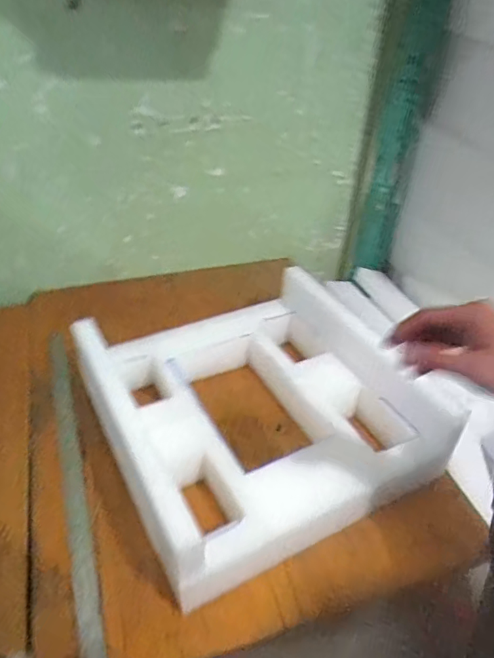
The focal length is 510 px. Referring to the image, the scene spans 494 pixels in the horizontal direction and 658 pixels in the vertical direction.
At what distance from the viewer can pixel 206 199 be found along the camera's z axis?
3.477 ft

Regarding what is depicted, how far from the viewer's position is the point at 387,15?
0.717 meters

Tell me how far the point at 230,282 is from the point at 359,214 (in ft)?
1.271

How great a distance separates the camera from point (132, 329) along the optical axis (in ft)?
3.181

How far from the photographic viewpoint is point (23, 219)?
38.51 inches

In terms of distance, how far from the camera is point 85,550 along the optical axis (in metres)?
0.653

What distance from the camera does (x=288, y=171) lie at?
1059 millimetres

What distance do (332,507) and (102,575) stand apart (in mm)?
302

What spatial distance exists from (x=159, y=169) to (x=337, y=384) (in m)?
0.532

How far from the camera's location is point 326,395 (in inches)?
32.00

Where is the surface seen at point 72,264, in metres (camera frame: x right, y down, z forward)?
(-0.370, -0.136, 1.074)

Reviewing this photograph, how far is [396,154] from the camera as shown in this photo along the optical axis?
990 mm

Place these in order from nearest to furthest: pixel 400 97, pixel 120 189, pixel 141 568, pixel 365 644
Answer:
pixel 141 568
pixel 365 644
pixel 400 97
pixel 120 189

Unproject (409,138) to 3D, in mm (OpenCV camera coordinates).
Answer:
(300, -352, 933)

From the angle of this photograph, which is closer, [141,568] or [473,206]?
[141,568]

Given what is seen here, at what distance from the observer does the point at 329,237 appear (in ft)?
4.096

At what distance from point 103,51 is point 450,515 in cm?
89.4

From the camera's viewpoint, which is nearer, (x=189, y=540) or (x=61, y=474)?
(x=189, y=540)

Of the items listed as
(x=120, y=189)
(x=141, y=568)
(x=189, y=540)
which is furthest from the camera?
(x=120, y=189)

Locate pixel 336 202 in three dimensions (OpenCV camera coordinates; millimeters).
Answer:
(210, -295, 1178)

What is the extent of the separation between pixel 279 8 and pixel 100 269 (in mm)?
610

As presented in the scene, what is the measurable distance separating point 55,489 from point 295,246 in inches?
31.08

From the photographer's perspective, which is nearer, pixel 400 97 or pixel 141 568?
pixel 141 568
